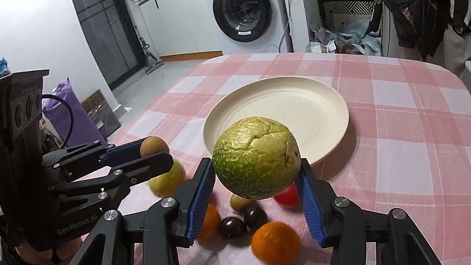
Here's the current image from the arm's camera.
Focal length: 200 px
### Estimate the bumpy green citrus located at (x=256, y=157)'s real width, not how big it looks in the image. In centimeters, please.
4.6 centimeters

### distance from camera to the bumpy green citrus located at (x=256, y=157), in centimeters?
9.3 centimeters

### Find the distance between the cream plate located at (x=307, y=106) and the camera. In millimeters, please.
304 millimeters

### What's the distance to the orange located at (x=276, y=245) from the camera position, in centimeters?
13.3 centimeters

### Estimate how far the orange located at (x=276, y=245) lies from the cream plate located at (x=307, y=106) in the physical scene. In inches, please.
8.5 inches

